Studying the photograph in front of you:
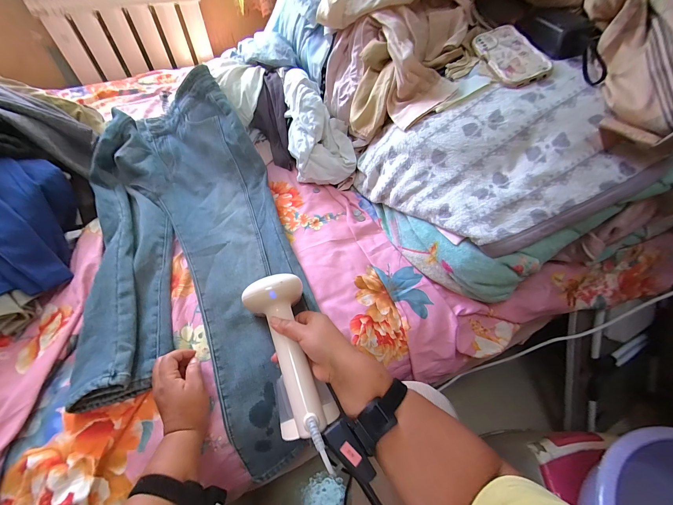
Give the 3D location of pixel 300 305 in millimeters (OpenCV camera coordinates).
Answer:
(-66, 97, 521)

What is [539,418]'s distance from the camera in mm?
955

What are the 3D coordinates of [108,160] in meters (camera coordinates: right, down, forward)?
(-0.543, -0.220, 0.676)

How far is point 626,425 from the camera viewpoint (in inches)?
38.85

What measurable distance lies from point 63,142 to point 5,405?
0.550 meters

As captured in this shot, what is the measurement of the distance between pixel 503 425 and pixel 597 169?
3.262ft

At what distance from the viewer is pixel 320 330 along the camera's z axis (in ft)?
1.294

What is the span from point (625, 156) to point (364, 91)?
50.5cm

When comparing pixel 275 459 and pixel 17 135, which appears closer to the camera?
pixel 275 459

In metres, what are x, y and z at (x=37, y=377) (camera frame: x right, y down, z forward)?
(-0.460, 0.192, 0.435)

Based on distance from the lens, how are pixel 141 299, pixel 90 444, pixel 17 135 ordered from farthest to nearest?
pixel 17 135, pixel 141 299, pixel 90 444

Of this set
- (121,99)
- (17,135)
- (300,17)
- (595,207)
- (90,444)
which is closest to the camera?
(90,444)

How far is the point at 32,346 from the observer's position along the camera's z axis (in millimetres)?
478

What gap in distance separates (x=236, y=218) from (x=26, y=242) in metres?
0.365

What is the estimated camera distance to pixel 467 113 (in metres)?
0.530

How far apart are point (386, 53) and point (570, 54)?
1.111ft

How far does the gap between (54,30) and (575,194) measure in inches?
71.98

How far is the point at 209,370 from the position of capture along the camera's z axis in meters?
0.466

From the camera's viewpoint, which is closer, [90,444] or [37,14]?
[90,444]

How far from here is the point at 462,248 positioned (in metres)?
0.469

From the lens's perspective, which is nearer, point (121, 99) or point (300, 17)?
point (300, 17)

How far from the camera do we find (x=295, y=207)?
2.246 feet

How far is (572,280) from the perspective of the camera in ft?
1.918
